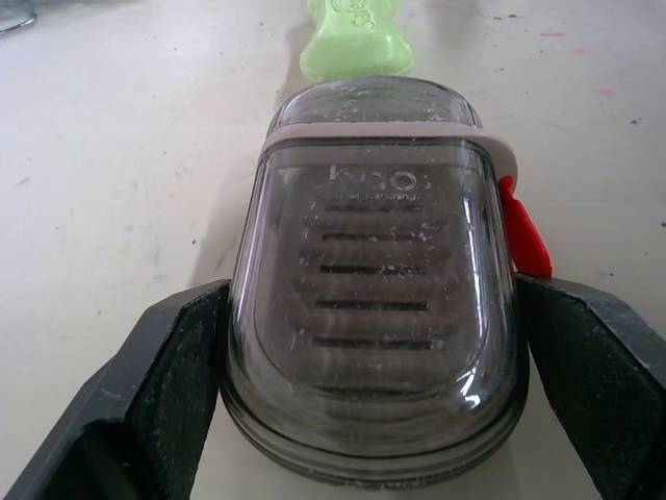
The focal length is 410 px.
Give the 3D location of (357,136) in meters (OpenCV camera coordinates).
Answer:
(0.005, -0.029, 0.104)

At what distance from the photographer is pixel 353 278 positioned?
86 millimetres

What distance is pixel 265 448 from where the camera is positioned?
0.079 meters

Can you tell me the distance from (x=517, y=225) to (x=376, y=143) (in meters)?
0.044

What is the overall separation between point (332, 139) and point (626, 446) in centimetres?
8.6

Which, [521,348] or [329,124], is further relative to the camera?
[329,124]

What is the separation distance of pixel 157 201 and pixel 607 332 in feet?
0.478

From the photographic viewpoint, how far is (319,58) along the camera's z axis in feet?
0.574

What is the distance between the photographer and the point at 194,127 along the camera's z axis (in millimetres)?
183

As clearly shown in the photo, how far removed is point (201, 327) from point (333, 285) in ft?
0.093

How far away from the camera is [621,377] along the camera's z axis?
0.205ft

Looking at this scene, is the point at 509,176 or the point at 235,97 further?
the point at 235,97

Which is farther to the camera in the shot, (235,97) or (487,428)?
(235,97)

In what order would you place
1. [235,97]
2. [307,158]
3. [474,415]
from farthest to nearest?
[235,97] > [307,158] > [474,415]

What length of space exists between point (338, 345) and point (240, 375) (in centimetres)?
2.0

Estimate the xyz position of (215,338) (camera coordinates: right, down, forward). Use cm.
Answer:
(-2.7, 1.9, 9.0)

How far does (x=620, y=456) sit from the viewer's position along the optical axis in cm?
6.4

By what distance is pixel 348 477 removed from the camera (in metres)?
0.075

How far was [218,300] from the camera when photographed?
0.306ft

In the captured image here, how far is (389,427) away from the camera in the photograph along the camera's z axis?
72 millimetres

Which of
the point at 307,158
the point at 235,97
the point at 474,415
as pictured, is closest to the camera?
the point at 474,415

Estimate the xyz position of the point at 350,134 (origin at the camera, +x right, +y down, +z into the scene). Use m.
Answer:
(0.004, -0.030, 0.105)

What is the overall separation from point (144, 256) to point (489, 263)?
0.109 metres
